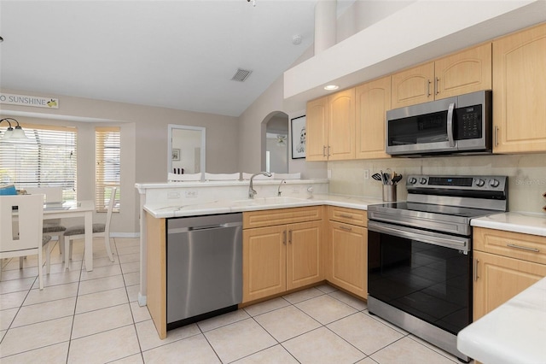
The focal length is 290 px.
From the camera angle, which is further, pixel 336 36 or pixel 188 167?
pixel 188 167

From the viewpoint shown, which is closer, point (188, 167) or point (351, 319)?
point (351, 319)

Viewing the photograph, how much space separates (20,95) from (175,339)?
15.0ft

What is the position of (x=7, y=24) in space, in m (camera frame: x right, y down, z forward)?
(-2.93, -1.74, 3.19)

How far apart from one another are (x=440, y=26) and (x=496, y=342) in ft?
7.27

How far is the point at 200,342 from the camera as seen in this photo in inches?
81.6

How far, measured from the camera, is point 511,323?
0.53 meters

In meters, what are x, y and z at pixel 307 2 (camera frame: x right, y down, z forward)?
(0.42, -2.16, 3.49)

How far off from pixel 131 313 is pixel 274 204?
154 centimetres

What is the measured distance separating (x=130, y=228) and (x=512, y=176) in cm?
558

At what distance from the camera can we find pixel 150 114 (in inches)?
214

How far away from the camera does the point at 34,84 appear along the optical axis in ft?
14.0

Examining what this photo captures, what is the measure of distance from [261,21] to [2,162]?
465 centimetres

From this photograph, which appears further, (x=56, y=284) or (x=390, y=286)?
(x=56, y=284)

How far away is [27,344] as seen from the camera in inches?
79.8

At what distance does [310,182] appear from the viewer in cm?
370

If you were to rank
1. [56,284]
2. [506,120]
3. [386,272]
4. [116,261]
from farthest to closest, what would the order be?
[116,261] → [56,284] → [386,272] → [506,120]

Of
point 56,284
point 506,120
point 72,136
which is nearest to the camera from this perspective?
point 506,120

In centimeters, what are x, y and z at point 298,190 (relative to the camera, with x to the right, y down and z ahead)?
(32, 10, 363)

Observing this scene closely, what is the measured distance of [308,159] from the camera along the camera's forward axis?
3.68 metres

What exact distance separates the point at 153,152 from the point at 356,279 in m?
4.42

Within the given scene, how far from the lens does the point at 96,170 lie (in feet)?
17.5

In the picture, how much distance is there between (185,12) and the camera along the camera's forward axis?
3363 millimetres
